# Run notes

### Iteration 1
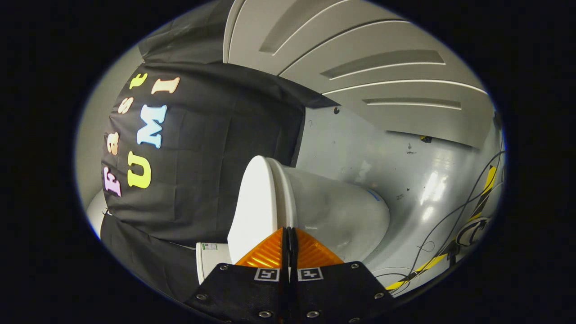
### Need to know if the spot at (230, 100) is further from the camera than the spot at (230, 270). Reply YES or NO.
YES

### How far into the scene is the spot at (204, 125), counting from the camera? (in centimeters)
90.2cm


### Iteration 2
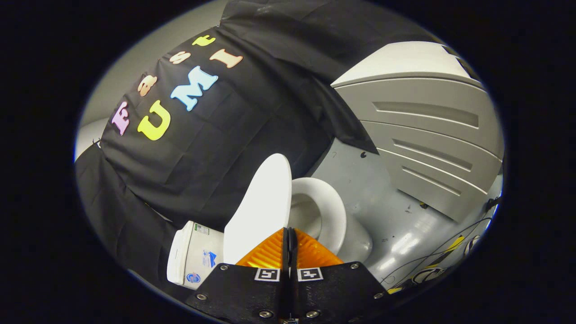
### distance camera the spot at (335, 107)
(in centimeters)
101.2cm

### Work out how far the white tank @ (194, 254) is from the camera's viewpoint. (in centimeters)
30.1cm

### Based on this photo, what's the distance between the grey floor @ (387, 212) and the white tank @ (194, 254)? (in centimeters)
77.9cm

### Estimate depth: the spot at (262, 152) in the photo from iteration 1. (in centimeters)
110.3cm


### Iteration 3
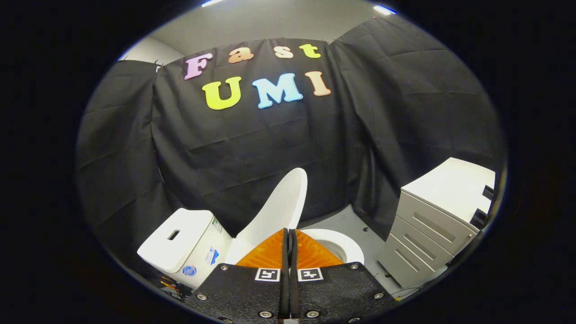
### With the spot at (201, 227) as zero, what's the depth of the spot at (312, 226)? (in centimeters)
82.0cm

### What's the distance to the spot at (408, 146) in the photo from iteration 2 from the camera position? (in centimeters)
25.8cm

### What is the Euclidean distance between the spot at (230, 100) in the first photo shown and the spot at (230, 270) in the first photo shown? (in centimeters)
118.0cm


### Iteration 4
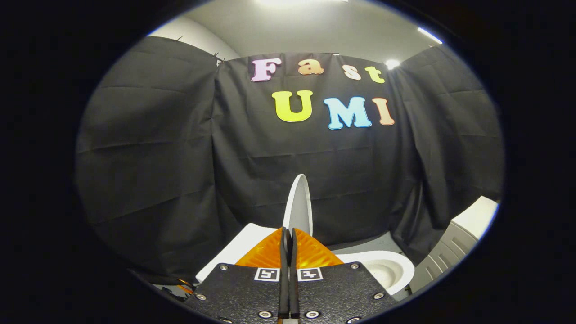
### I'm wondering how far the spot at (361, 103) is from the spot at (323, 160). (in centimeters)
70.9cm

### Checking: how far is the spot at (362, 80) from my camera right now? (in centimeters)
108.7cm

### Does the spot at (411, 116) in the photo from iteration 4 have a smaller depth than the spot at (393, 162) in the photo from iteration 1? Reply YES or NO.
NO


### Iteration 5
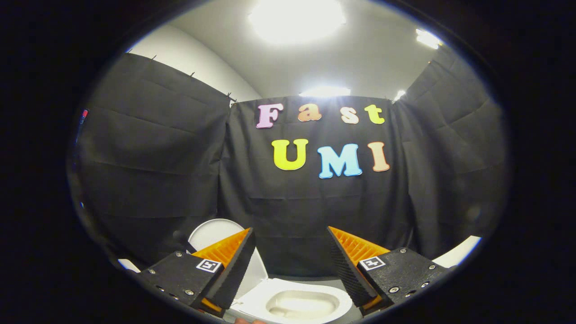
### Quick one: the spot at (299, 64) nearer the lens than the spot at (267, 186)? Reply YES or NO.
NO

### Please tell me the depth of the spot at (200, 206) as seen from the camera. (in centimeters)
100.1cm

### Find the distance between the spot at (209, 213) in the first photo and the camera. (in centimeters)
99.1cm

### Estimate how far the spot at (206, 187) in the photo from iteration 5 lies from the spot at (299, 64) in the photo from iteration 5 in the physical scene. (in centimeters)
279.7cm

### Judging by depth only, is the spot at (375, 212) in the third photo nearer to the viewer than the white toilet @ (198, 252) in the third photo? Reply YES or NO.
NO

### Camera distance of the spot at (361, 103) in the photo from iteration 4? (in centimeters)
109.2cm

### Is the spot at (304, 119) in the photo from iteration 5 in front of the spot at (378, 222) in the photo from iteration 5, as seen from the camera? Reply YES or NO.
NO

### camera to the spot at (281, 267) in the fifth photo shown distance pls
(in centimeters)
101.4cm

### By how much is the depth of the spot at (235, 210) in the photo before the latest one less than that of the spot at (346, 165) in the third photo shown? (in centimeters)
24.3cm

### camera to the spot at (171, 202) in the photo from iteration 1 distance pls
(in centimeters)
86.1cm

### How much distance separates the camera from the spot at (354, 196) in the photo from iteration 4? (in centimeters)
111.0cm

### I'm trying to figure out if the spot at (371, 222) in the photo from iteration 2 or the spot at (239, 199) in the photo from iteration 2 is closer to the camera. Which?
the spot at (371, 222) in the photo from iteration 2

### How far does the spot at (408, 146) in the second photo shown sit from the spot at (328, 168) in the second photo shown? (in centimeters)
78.0cm

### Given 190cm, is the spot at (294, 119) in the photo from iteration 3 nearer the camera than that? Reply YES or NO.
YES

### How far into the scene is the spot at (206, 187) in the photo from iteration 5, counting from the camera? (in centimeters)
110.3cm

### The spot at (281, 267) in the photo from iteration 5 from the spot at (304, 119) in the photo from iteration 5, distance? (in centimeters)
162.1cm

